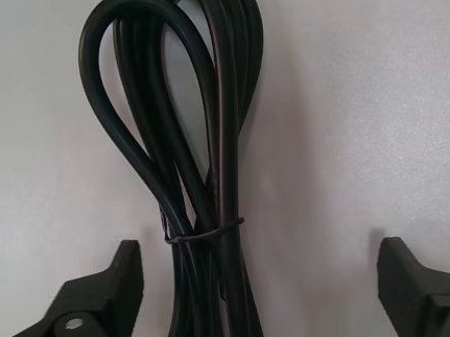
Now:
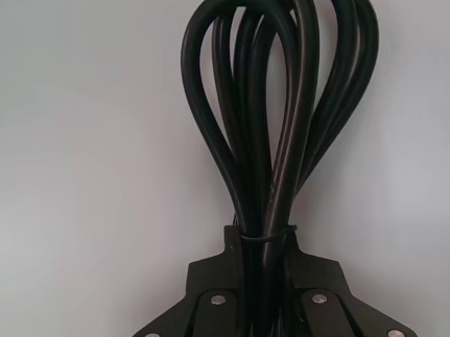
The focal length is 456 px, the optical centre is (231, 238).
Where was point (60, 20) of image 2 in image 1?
out of view
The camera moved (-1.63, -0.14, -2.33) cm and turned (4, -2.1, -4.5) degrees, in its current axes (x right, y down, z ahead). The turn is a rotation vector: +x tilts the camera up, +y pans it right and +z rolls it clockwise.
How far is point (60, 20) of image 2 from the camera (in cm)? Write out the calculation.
Match in image 1: out of view, so can't triangulate
Depth by eye ≈ 18.0 cm
